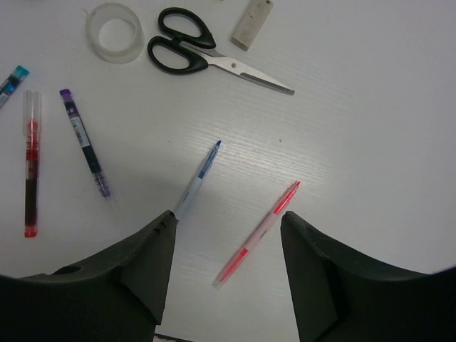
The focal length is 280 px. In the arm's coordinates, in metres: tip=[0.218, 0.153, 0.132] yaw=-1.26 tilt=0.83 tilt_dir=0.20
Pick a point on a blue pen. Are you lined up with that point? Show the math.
Blue pen: at (194, 187)
Where the gripper would land if lowered straight down: (212, 192)
Offset right in the image ≈ -0.019 m
Offset up in the image ≈ 0.006 m
Image right, in the arm's axes = (cos(yaw), sin(yaw)) = (cos(-1.26), sin(-1.26)) = (0.306, -0.952)
Image up, in the arm's axes = (-sin(yaw), cos(yaw)) = (0.952, 0.306)
Move = offset right × image right + offset up × image up = -0.019 × (0.306, -0.952) + 0.006 × (0.952, 0.306) = (0.000, 0.020) m
New position = tip + move = (0.218, 0.153) + (0.000, 0.020) = (0.218, 0.173) m
Distance to move = √(0.000² + 0.020²) = 0.02000 m
Lined up (within 0.02 m)? 0.02000 ≥ 0.02, so no
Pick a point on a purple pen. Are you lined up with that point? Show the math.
Purple pen: at (72, 110)
Where the gripper would land if lowered straight down: (212, 192)
Offset right in the image ≈ -0.134 m
Offset up in the image ≈ 0.082 m
Image right, in the arm's axes = (cos(yaw), sin(yaw)) = (cos(-1.26), sin(-1.26)) = (0.306, -0.952)
Image up, in the arm's axes = (-sin(yaw), cos(yaw)) = (0.952, 0.306)
Move = offset right × image right + offset up × image up = -0.134 × (0.306, -0.952) + 0.082 × (0.952, 0.306) = (0.037, 0.153) m
New position = tip + move = (0.218, 0.153) + (0.037, 0.153) = (0.255, 0.306) m
Distance to move = √(0.037² + 0.153²) = 0.157 m
Lined up (within 0.02 m)? 0.157 ≥ 0.02, so no
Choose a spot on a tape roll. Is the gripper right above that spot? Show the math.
Tape roll: at (110, 11)
Where the gripper would land if lowered straight down: (212, 192)
Offset right in the image ≈ -0.097 m
Offset up in the image ≈ 0.176 m
Image right, in the arm's axes = (cos(yaw), sin(yaw)) = (cos(-1.26), sin(-1.26)) = (0.306, -0.952)
Image up, in the arm's axes = (-sin(yaw), cos(yaw)) = (0.952, 0.306)
Move = offset right × image right + offset up × image up = -0.097 × (0.306, -0.952) + 0.176 × (0.952, 0.306) = (0.138, 0.146) m
New position = tip + move = (0.218, 0.153) + (0.138, 0.146) = (0.356, 0.299) m
Distance to move = √(0.138² + 0.146²) = 0.201 m
Lined up (within 0.02 m)? 0.201 ≥ 0.02, so no
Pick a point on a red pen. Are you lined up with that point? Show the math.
Red pen: at (32, 97)
Where the gripper would land if lowered straight down: (212, 192)
Offset right in the image ≈ -0.171 m
Offset up in the image ≈ 0.094 m
Image right, in the arm's axes = (cos(yaw), sin(yaw)) = (cos(-1.26), sin(-1.26)) = (0.306, -0.952)
Image up, in the arm's axes = (-sin(yaw), cos(yaw)) = (0.952, 0.306)
Move = offset right × image right + offset up × image up = -0.171 × (0.306, -0.952) + 0.094 × (0.952, 0.306) = (0.037, 0.192) m
New position = tip + move = (0.218, 0.153) + (0.037, 0.192) = (0.255, 0.345) m
Distance to move = √(0.037² + 0.192²) = 0.196 m
Lined up (within 0.02 m)? 0.196 ≥ 0.02, so no
